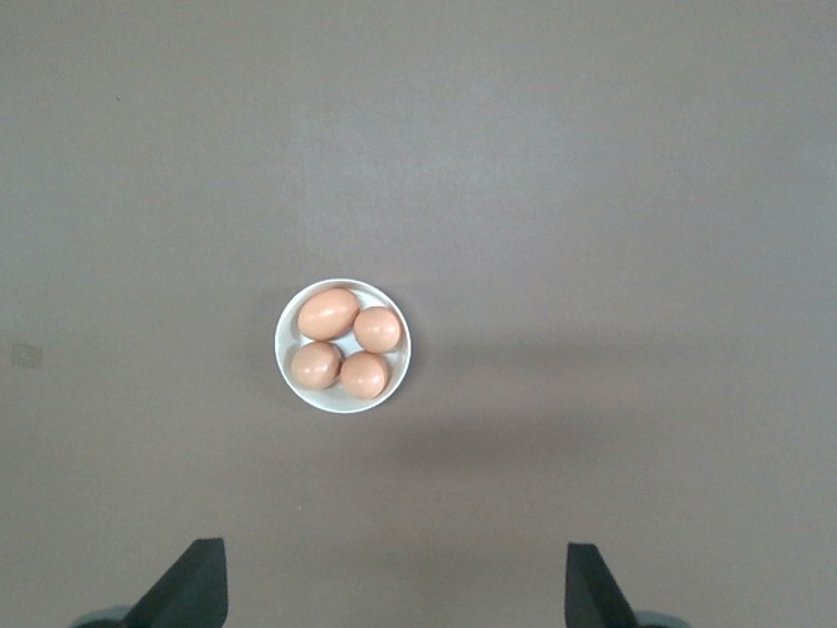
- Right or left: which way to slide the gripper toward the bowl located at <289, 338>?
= left
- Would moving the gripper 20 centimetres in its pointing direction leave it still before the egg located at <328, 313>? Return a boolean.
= True
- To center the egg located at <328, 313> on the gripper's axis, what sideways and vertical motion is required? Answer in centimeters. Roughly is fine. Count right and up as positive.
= [-8, 5]
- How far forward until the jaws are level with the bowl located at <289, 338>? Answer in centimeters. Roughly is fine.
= 37
